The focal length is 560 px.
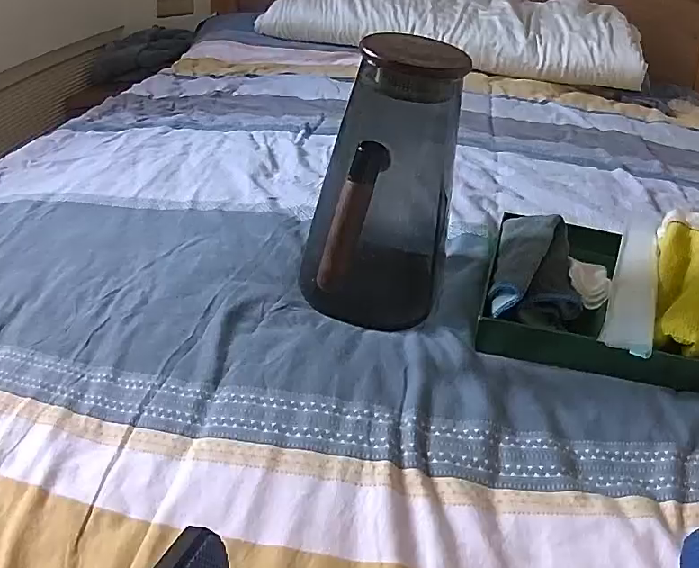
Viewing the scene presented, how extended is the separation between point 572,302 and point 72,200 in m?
0.66

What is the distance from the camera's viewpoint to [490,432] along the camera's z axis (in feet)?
1.22

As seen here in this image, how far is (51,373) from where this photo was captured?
16.88 inches

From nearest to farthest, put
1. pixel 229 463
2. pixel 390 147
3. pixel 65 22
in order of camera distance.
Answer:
pixel 229 463
pixel 390 147
pixel 65 22

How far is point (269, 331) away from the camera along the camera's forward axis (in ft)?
1.54

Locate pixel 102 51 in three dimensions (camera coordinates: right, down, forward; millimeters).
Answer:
(-1017, -948, 1952)

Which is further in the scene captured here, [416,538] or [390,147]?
[390,147]

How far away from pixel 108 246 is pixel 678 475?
0.61 metres

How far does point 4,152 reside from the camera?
1.59 m

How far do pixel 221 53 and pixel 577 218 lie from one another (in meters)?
1.23

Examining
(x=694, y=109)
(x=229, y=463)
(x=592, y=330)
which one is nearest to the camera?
(x=229, y=463)

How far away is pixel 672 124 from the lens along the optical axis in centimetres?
118.4

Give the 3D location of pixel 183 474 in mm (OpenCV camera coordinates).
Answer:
(-113, 120, 344)

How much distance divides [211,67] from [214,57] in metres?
0.09

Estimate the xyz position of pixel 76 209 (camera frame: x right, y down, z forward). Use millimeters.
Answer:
(-378, -113, 702)

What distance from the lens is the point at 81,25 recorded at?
180.4 cm

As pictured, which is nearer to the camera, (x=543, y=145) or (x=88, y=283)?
(x=88, y=283)

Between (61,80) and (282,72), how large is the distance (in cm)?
100.4

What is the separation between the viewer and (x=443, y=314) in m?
0.49

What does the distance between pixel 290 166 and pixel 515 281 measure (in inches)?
17.62

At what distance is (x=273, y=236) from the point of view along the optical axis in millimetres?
613

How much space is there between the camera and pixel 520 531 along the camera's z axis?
304 mm
